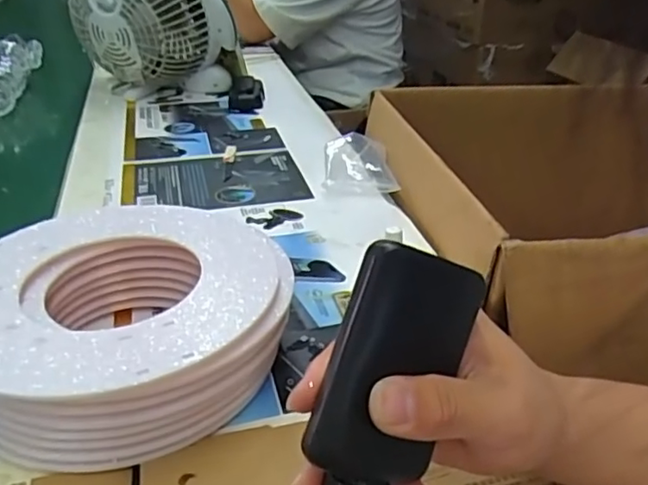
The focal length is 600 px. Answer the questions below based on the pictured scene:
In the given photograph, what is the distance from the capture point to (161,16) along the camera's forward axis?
0.856m

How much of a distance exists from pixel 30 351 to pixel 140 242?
0.124m

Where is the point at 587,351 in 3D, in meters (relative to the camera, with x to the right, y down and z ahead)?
(0.212, 0.087, 0.467)

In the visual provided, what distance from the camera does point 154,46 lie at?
878mm

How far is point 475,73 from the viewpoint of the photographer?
8.156 ft

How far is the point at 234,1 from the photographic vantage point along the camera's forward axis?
1.428m

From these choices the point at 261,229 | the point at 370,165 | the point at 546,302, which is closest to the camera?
the point at 546,302

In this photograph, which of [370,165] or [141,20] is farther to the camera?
[141,20]

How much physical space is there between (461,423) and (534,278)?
252 millimetres

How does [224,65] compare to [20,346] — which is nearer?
[20,346]

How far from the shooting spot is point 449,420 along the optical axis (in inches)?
8.79

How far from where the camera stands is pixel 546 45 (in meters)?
2.462

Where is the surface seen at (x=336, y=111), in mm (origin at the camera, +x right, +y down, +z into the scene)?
(29, -294, 1332)

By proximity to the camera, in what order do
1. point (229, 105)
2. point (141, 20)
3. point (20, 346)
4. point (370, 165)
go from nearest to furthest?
1. point (20, 346)
2. point (370, 165)
3. point (141, 20)
4. point (229, 105)

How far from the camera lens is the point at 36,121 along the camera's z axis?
0.966m

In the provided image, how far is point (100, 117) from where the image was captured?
2.854ft

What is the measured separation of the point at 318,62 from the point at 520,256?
3.380 feet

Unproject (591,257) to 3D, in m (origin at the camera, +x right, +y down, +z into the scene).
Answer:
(0.208, 0.011, 0.450)

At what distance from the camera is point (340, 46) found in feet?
4.442

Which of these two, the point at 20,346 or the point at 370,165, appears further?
the point at 370,165

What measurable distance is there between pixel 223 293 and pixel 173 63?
0.645 meters

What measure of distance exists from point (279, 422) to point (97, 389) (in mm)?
120

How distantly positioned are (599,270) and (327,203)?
282 mm
